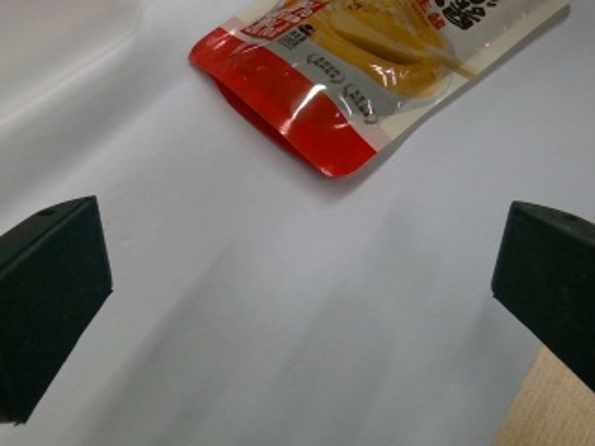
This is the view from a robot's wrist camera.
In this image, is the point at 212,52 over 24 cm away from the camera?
No
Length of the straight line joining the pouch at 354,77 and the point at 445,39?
4.7 cm
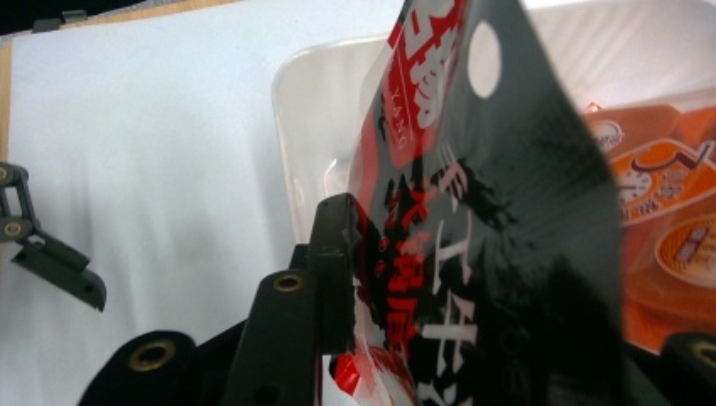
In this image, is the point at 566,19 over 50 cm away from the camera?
No
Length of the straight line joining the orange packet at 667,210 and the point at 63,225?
32.6 cm
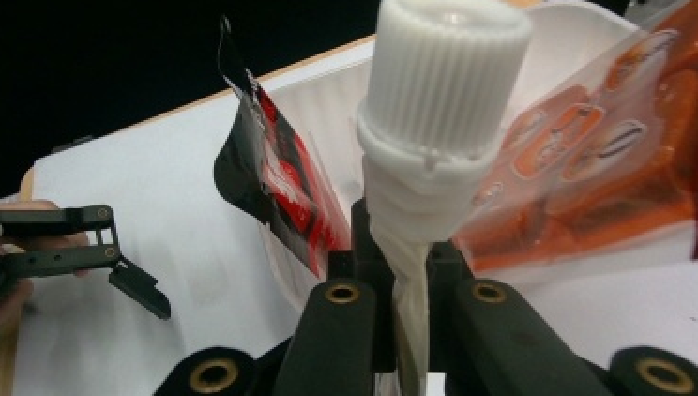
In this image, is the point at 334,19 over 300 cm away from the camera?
No
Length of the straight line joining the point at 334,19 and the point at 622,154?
122.3 cm
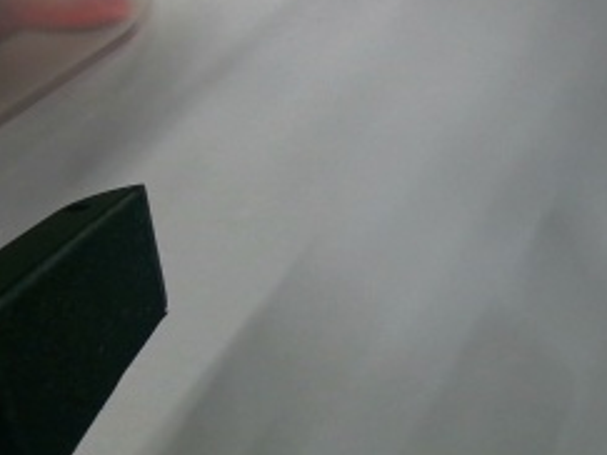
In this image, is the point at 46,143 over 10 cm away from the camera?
Yes
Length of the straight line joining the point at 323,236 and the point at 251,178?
2.6 cm
